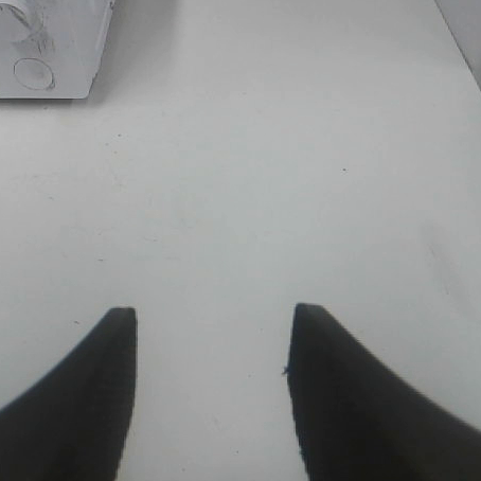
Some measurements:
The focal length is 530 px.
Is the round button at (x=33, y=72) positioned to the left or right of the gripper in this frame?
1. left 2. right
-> 1
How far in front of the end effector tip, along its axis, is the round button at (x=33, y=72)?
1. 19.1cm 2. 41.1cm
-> 2
